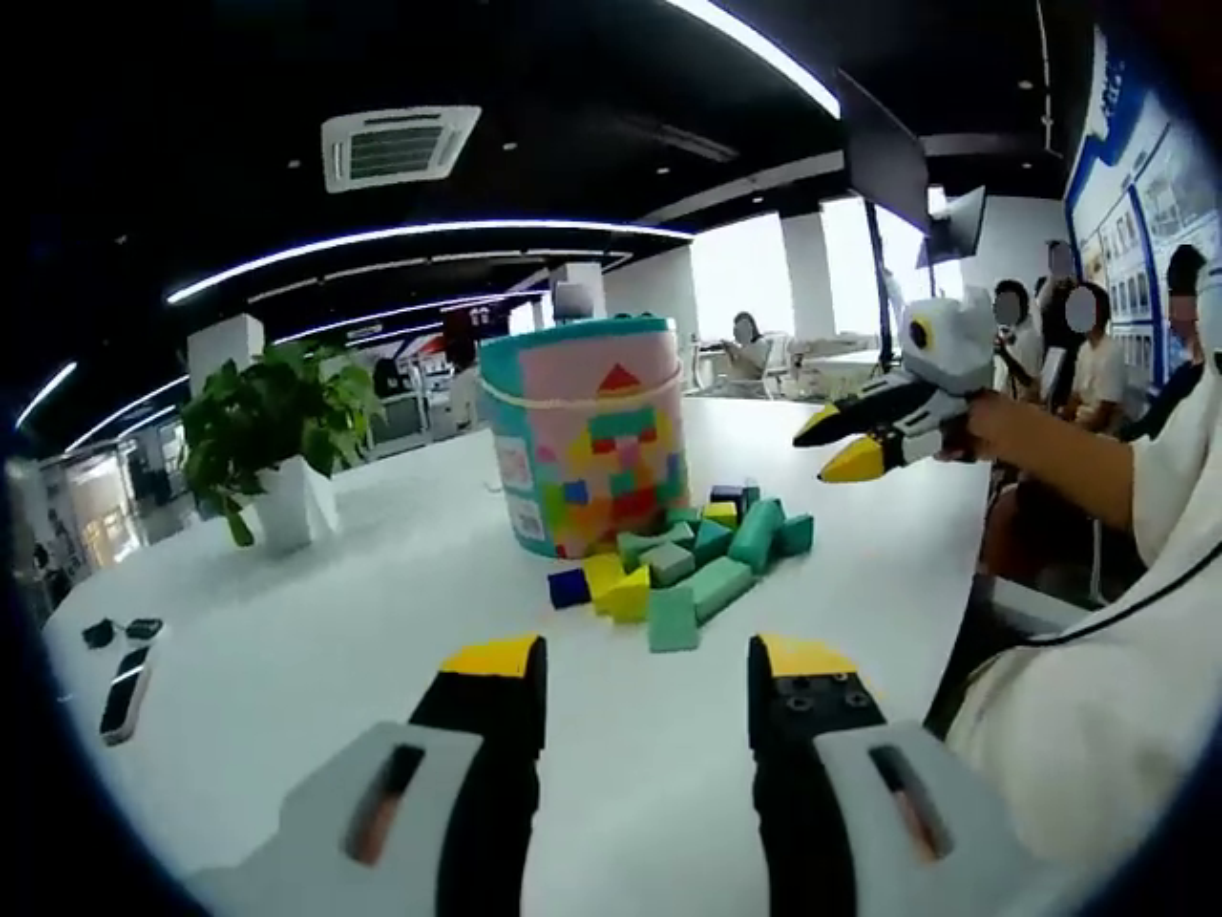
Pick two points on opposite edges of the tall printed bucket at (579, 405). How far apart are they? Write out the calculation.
Actual size ≈ 16.9 cm
Edge pixels: (496, 451), (680, 425)
Size in the image = √((680 - 496)² + (451 - 425)²) = 186 px
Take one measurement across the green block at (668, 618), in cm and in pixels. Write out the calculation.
Actual size ≈ 3.0 cm
Edge pixels: (648, 620), (696, 616)
Size in the image = √((696 - 648)² + (620 - 616)²) = 48 px
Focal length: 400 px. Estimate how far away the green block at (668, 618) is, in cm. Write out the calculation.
Depth = focal length × actual size / size in the image = 400 × 3.0 / 48 = 25.0 cm
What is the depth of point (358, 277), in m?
4.14
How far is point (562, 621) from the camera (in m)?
0.27
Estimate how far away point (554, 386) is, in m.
0.31
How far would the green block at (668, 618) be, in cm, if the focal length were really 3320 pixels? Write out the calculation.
Depth = focal length × actual size / size in the image = 3320 × 3.0 / 48 = 207.5 cm
